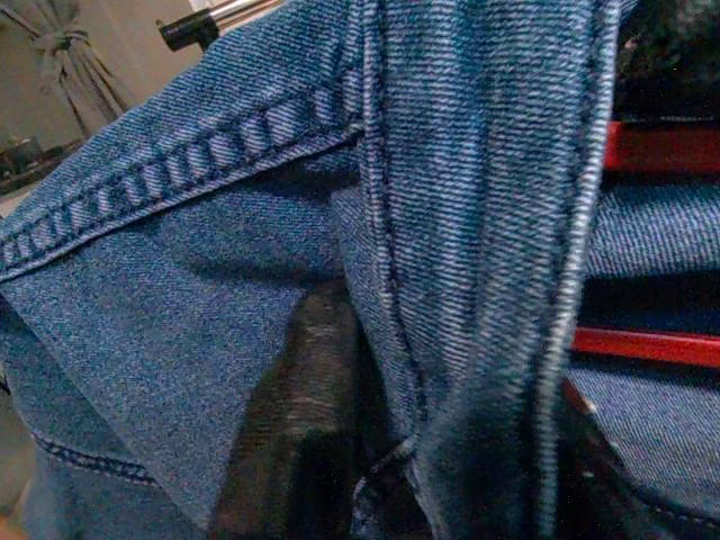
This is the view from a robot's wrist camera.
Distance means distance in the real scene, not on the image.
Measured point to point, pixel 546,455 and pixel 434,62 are 2.1 in apart.
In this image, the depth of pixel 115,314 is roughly 4.2 in.
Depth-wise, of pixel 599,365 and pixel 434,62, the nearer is pixel 434,62.
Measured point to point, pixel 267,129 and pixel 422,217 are 1.3 in apart.
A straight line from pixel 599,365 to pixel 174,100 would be 3.8 in long.
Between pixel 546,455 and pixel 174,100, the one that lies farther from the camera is pixel 174,100.
